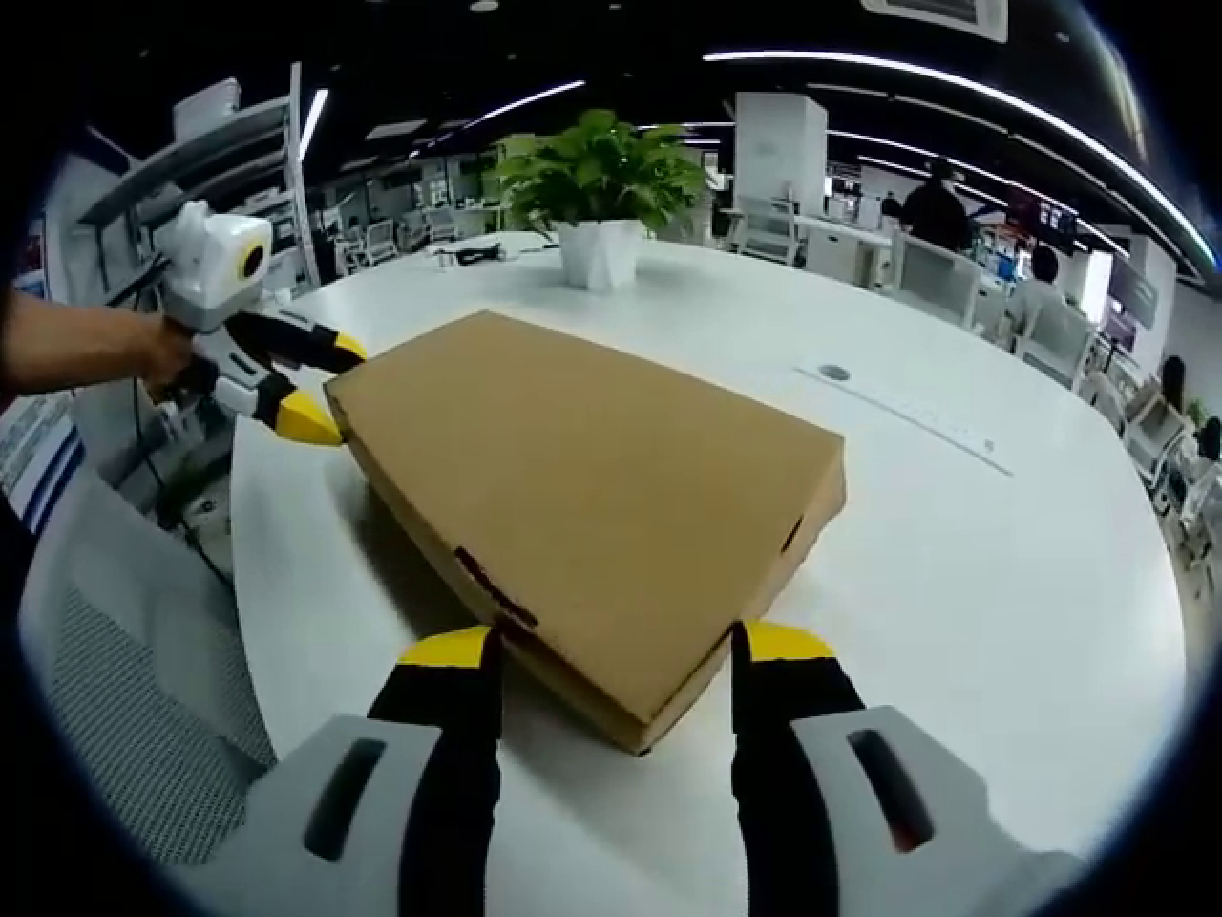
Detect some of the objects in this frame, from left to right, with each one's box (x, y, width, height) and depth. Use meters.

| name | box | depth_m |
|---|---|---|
| white office chair | [334, 239, 35, 38] | 4.324 |
| white office chair | [365, 220, 34, 46] | 4.275 |
| white office chair | [426, 208, 32, 35] | 4.759 |
| green potted plant | [500, 109, 205, 183] | 0.531 |
| white pillar | [735, 94, 92, 122] | 3.826 |
| white office chair | [739, 197, 59, 70] | 2.759 |
| white office chair | [804, 225, 65, 60] | 2.439 |

